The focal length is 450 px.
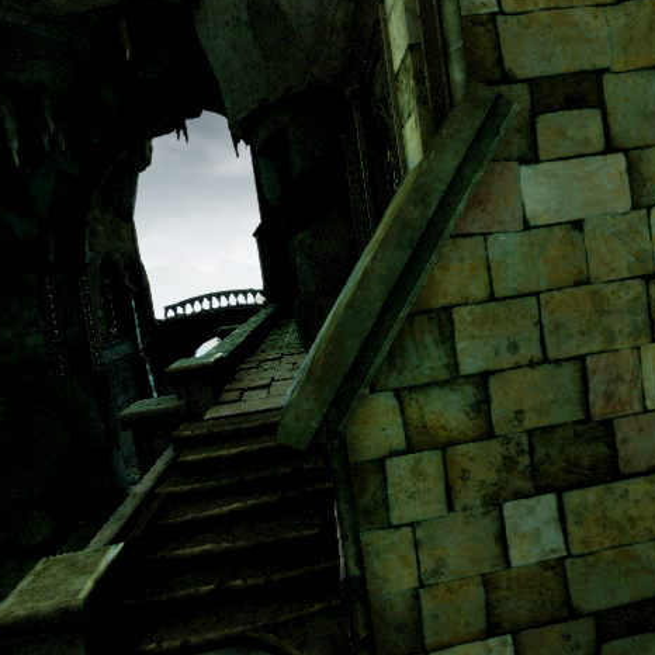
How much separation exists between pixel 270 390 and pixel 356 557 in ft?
23.2

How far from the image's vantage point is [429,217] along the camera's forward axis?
2434 millimetres

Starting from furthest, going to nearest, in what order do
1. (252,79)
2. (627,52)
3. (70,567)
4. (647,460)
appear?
(252,79) > (70,567) > (647,460) > (627,52)

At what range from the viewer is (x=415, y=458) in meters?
2.72

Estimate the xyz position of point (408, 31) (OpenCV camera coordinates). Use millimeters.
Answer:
(483, -1765, 2493)

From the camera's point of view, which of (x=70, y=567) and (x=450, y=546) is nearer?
(x=450, y=546)

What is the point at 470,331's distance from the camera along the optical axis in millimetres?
2620

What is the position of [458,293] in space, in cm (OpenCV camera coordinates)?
(78, -21, 259)

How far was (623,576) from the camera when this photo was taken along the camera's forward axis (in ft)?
9.36

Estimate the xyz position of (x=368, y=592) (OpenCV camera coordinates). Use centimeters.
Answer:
(26, 155, 282)

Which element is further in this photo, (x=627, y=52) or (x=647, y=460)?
(x=647, y=460)

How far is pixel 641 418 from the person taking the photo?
2.72 meters

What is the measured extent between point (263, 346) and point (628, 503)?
13538 mm

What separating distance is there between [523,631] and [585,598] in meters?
0.44

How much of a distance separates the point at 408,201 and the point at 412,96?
0.74m

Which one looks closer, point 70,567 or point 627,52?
point 627,52

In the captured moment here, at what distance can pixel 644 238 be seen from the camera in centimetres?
257

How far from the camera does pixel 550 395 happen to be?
2.69 meters

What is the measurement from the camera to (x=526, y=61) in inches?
95.1

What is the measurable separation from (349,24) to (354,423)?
11.9m

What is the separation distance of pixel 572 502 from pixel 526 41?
278 cm

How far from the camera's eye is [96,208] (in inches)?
1041

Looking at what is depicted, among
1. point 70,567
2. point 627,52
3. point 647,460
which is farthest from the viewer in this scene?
point 70,567
